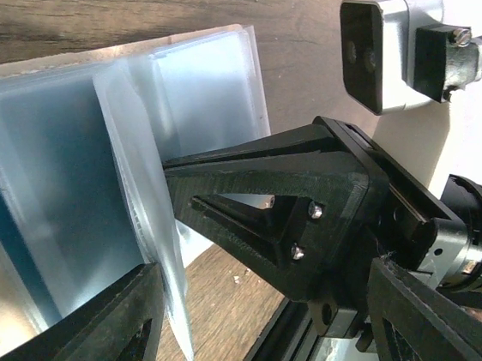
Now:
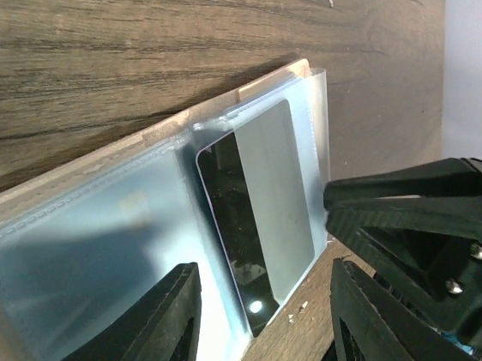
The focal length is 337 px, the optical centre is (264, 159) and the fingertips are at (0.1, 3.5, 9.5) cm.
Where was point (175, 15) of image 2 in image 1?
[104, 11]
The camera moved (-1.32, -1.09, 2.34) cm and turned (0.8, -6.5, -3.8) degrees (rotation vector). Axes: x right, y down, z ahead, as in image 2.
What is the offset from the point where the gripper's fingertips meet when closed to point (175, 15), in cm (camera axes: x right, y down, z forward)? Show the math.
In image 1: (104, 11)
Lens distortion: small, but there's too little parallax to triangulate reliably
Depth by eye: about 10.8 cm
Right of the camera = (x - centre x) * depth / focal length = (175 - 264) * 10.8 / 337 = -2.9 cm
Down from the camera = (y - centre y) * depth / focal length = (15 - 159) * 10.8 / 337 = -4.6 cm
Offset = (right, down, depth) - fingertips = (-2.9, -4.6, 10.8) - (0.1, 3.5, 9.5) = (-3.0, -8.1, 1.3) cm
Between the fingers? no
